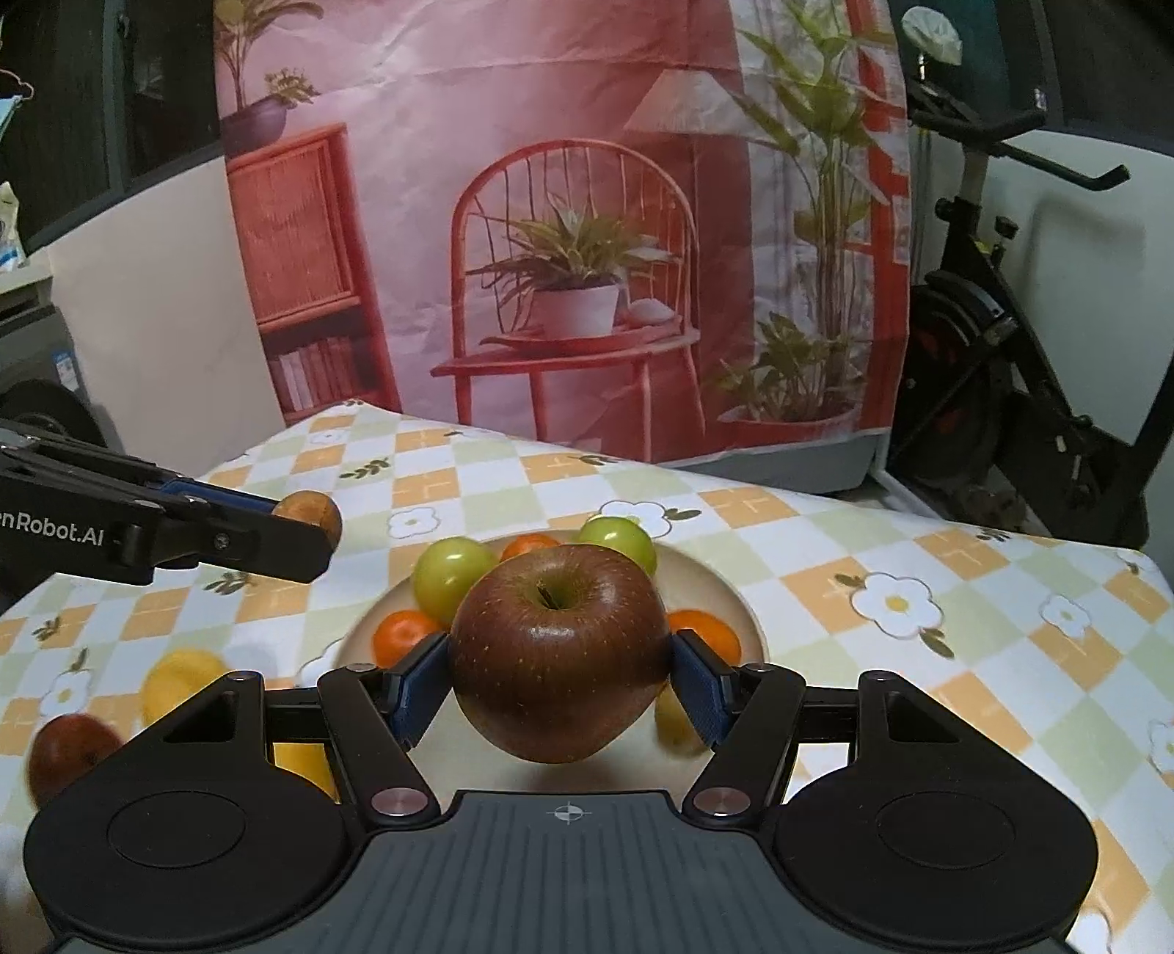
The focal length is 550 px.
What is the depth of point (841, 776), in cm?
5.6
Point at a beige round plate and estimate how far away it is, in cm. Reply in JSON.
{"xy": [454, 756], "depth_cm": 21.5}
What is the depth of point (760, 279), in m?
0.88
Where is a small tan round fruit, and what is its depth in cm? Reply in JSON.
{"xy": [315, 508], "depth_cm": 17.6}
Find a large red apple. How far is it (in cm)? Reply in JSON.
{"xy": [560, 650], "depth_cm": 12.0}
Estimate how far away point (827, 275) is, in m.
0.88
